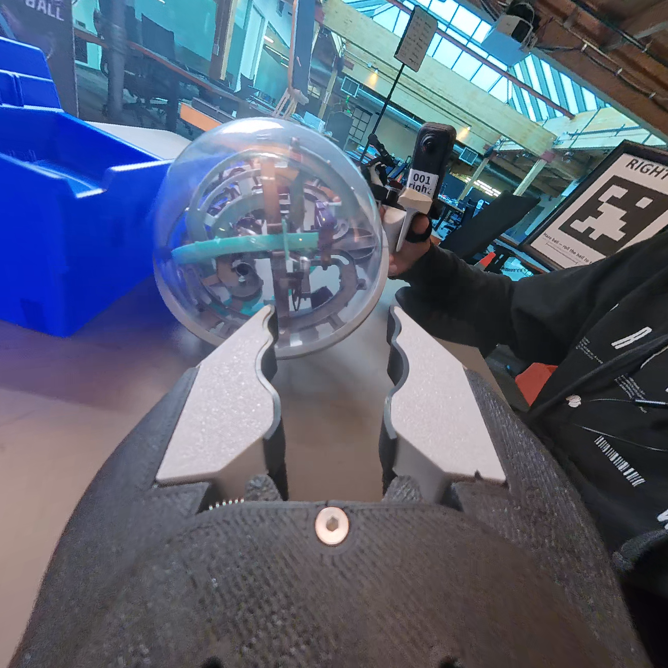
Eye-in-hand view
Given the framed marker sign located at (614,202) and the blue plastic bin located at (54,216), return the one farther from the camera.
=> framed marker sign
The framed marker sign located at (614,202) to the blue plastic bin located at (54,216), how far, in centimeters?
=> 101
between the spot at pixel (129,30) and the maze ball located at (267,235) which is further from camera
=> spot at pixel (129,30)
